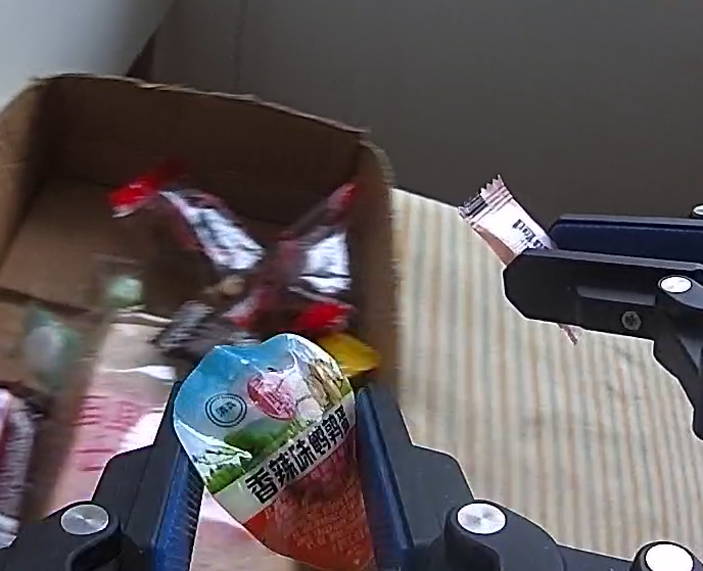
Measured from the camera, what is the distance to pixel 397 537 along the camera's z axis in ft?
0.264

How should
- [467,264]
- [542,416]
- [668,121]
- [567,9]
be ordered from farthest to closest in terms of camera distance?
1. [668,121]
2. [567,9]
3. [467,264]
4. [542,416]

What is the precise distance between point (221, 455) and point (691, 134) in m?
0.814

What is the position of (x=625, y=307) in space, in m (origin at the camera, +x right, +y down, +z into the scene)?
(0.061, 0.006, 0.129)

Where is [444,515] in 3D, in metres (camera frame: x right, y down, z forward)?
(0.014, 0.032, 0.084)

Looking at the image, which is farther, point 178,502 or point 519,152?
point 519,152

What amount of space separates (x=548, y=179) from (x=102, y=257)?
2.192ft

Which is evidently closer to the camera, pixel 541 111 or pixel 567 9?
pixel 567 9

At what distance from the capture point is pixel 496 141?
76.3 cm

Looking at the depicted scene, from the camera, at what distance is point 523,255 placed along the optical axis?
0.153 m

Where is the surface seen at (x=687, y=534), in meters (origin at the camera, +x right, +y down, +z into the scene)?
(0.174, 0.129, 0.271)

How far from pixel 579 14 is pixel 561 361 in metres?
0.481

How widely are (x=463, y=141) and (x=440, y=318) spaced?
0.508 m

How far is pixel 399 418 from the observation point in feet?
0.357

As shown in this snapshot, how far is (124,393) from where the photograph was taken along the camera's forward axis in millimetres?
197

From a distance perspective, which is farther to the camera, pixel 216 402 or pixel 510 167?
pixel 510 167

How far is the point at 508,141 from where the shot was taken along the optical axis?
2.500ft

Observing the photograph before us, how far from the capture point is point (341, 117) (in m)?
0.757

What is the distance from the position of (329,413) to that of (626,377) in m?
0.265

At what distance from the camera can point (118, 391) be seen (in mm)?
198

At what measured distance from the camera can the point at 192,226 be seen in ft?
0.830

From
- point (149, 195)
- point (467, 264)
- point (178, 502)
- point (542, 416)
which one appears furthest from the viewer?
point (467, 264)

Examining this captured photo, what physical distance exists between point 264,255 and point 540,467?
0.159 m
